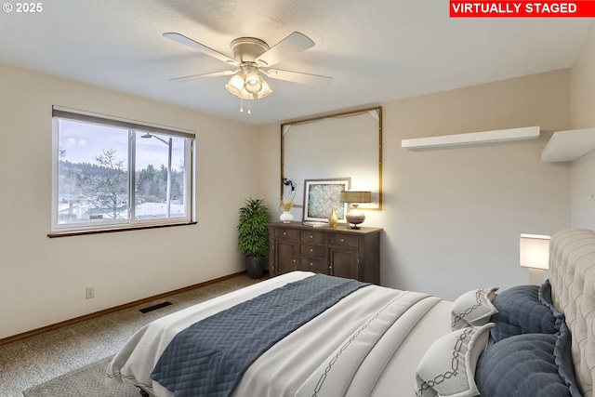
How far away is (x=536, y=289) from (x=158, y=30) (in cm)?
285

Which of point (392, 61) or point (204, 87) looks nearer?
point (392, 61)

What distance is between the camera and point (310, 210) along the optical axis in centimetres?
445

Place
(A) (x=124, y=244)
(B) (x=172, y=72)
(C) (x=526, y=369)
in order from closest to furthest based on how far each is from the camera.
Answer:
(C) (x=526, y=369) → (B) (x=172, y=72) → (A) (x=124, y=244)

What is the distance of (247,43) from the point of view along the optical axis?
2.14m

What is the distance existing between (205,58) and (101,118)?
5.24 ft

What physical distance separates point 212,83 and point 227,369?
8.91ft

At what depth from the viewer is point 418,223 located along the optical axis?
3549 millimetres

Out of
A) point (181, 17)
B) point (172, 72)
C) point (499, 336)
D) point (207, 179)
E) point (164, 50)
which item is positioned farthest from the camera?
point (207, 179)

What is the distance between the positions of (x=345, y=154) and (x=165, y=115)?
241cm

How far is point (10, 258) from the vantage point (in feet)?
8.87

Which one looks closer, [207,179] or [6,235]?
[6,235]

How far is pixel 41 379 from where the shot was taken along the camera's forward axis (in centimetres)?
214

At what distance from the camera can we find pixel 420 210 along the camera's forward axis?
354 cm

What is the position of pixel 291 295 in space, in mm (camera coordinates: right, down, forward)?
(-42, 669, 2078)

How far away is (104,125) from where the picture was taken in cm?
333

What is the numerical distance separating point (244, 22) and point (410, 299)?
210 centimetres

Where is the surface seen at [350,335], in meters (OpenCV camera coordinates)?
(0.27, 0.70, 1.53)

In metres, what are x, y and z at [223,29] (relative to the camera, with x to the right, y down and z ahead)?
(-0.51, -1.17, 2.08)

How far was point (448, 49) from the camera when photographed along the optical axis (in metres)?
2.38

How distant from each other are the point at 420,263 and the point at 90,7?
3.75m

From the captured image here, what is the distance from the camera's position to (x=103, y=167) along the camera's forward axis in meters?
3.39

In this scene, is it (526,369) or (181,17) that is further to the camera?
(181,17)
